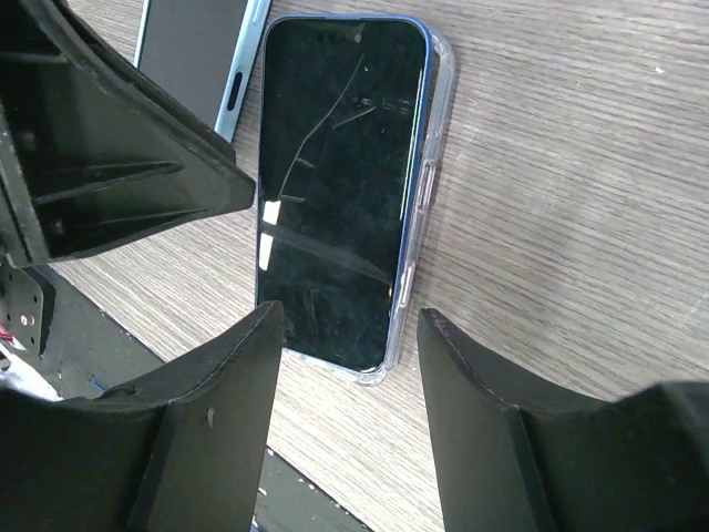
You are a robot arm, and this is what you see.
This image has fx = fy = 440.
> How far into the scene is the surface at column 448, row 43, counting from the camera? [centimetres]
~16.2 cm.
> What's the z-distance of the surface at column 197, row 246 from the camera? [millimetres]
~253 mm.
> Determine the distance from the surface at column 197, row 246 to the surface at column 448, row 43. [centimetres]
~17.2 cm.
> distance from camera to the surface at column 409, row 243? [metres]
~0.173 m.
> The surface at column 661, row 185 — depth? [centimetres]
~13.9 cm.
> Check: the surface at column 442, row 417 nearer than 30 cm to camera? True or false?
True.
